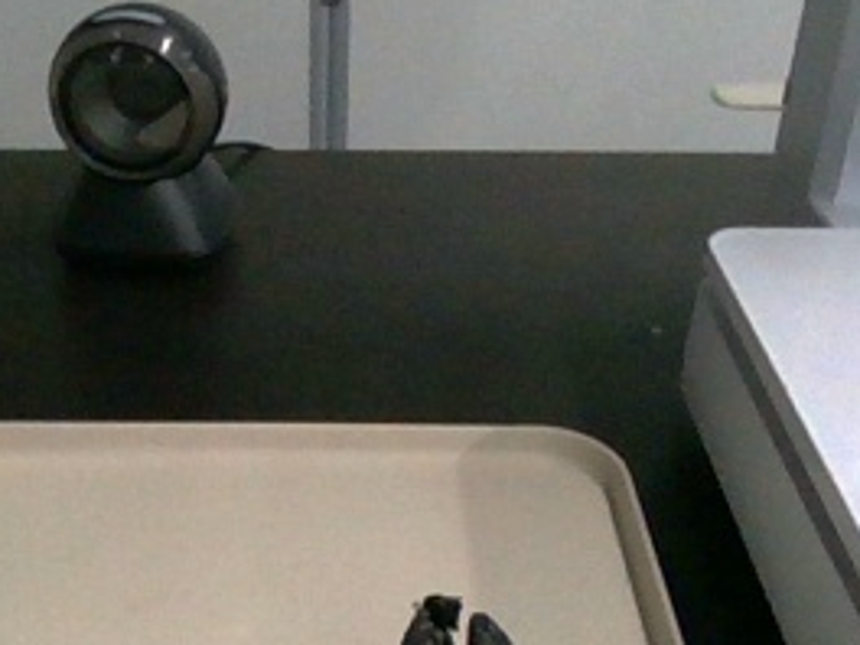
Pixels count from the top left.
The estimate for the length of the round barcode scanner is 13 centimetres.
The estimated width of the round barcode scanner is 8 centimetres.
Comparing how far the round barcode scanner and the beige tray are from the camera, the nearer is the beige tray.
